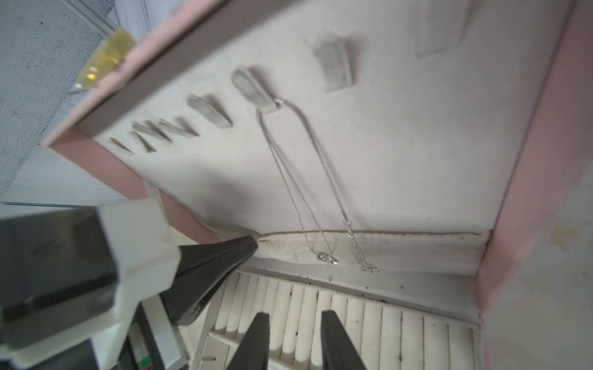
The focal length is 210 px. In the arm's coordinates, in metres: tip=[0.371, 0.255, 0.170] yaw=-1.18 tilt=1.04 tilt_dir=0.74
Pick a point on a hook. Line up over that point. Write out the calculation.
Hook: pixel (254, 86)
Going straight down, the gripper lands at: (352, 313)
Error right in the image ≈ 0.019 m, ignoring height (the point only appears left of the landing spot because of the viewpoint)
Error up in the image ≈ 0.064 m
Image right, in the arm's axes = (cos(yaw), sin(yaw)) = (cos(-1.18), sin(-1.18)) = (0.381, -0.925)
Image up, in the arm's axes = (-sin(yaw), cos(yaw)) = (0.925, 0.381)
Move = error right · image right + error up · image up = 0.019 · (0.381, -0.925) + 0.064 · (0.925, 0.381) = (0.066, 0.007) m
Target = tip + move = (0.371, 0.255) + (0.066, 0.007) = (0.437, 0.262) m
Distance to move = √(0.066² + 0.007²) = 0.066 m
Already lined up (within 0.02 m)? 0.066 ≥ 0.02, so no
